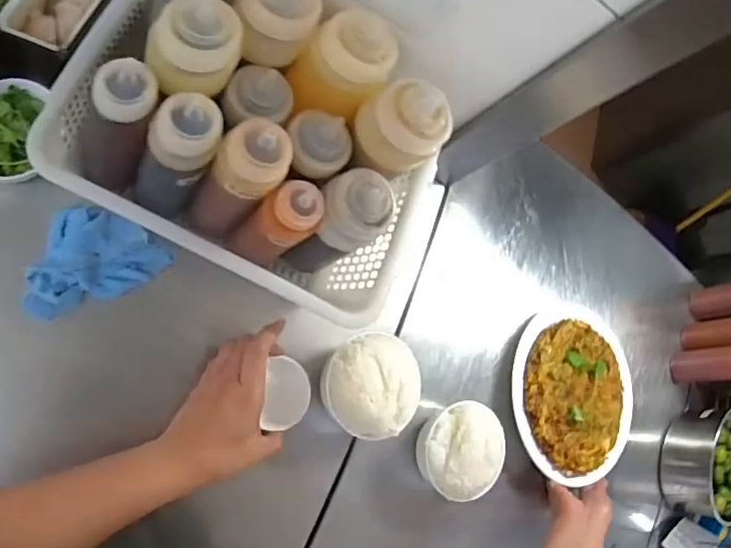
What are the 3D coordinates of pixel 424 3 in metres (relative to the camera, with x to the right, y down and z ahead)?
(0.066, -0.241, 0.515)

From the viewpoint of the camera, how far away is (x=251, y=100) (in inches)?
19.03

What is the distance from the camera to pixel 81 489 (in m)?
0.39

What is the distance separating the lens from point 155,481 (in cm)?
43.9

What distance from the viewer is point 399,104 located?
1.589ft

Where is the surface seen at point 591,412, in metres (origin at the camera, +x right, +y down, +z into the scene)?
(0.309, 0.168, 0.766)

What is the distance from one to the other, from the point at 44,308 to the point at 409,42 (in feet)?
1.41

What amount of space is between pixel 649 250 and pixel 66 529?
0.91 m

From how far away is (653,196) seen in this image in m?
2.06

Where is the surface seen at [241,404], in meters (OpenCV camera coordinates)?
(-0.105, 0.112, 0.511)

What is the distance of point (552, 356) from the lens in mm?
752

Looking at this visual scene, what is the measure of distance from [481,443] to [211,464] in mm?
292

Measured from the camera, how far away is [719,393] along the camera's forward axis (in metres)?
0.95

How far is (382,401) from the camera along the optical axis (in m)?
0.58

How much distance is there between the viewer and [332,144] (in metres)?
0.50
